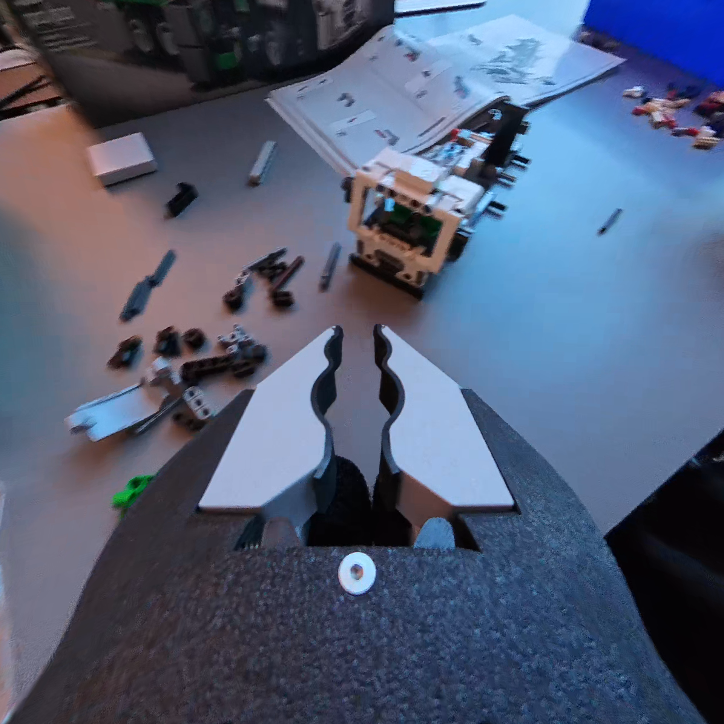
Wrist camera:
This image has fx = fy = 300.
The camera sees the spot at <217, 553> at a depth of 55 mm.
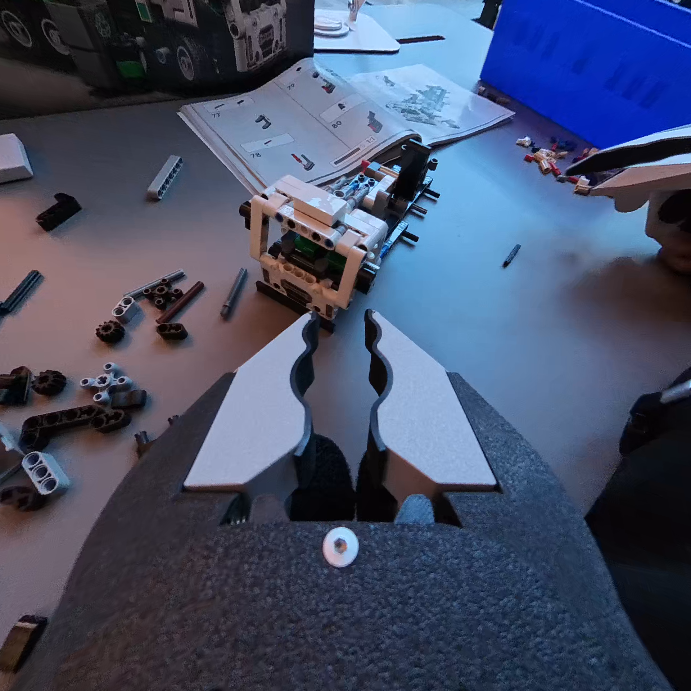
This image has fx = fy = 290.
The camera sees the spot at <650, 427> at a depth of 181 mm.
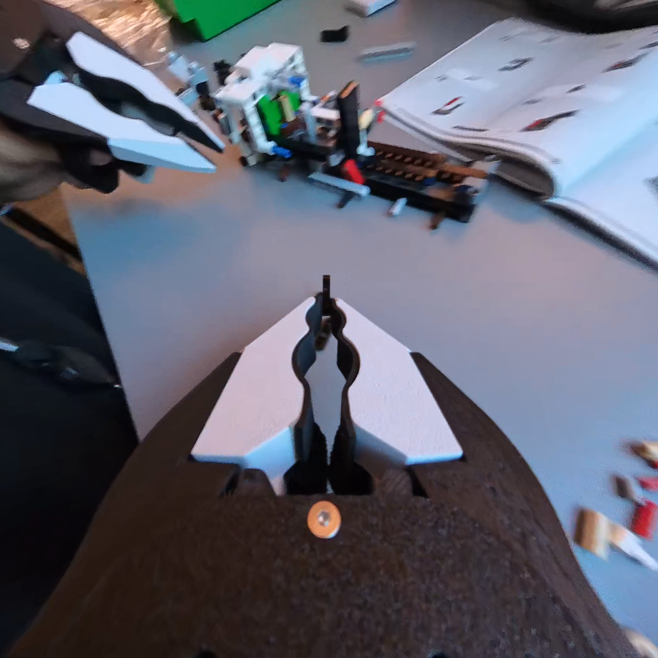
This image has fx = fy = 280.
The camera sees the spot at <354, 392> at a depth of 80 mm.
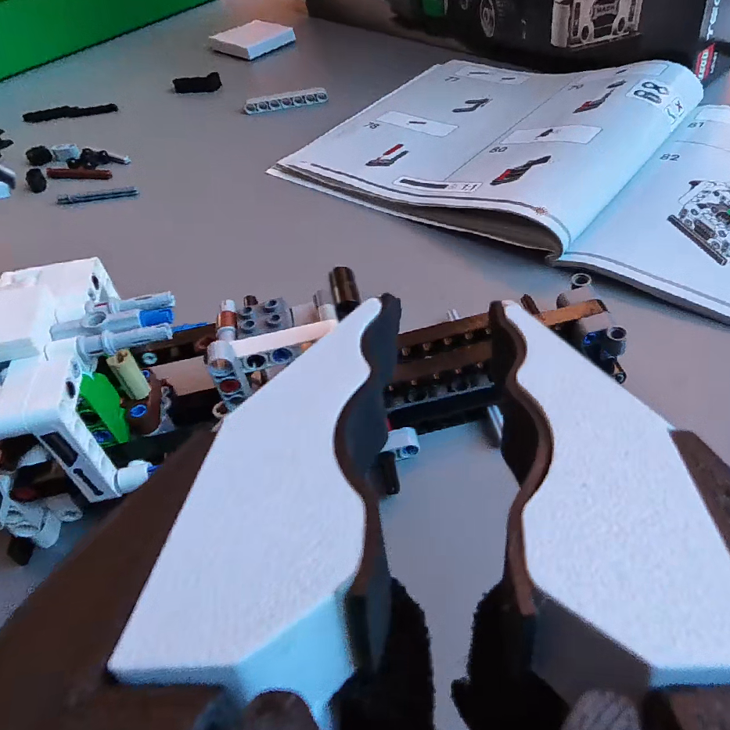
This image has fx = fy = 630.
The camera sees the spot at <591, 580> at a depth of 69 mm.
